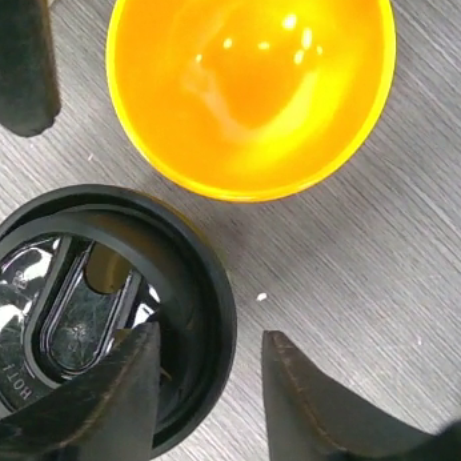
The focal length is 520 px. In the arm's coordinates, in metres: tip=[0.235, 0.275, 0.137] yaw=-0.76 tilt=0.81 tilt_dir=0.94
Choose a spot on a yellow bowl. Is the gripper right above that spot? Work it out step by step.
Yellow bowl: pixel (249, 65)
Where the gripper would land: (208, 340)
Offset right in the image ≈ 0.004 m
Offset up in the image ≈ 0.107 m
Image right, in the arm's axes = (cos(yaw), sin(yaw)) = (cos(-0.76), sin(-0.76)) = (0.725, -0.689)
Image up, in the arm's axes = (-sin(yaw), cos(yaw)) = (0.689, 0.725)
Move = offset right · image right + offset up · image up = 0.004 · (0.725, -0.689) + 0.107 · (0.689, 0.725) = (0.077, 0.075) m
Goal = tip + move = (0.235, 0.275) + (0.077, 0.075) = (0.312, 0.350) m
Length of the move = √(0.077² + 0.075²) = 0.107 m
Lined up (within 0.02 m)? 0.107 ≥ 0.02, so no
